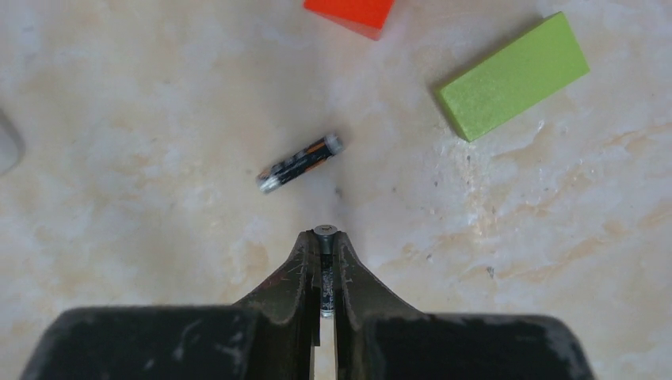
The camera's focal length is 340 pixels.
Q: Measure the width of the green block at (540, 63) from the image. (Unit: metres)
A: Probably around 0.025 metres.
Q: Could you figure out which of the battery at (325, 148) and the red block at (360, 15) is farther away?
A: I'd go with the battery.
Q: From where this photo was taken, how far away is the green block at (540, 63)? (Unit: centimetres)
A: Estimated at 12.7 centimetres.
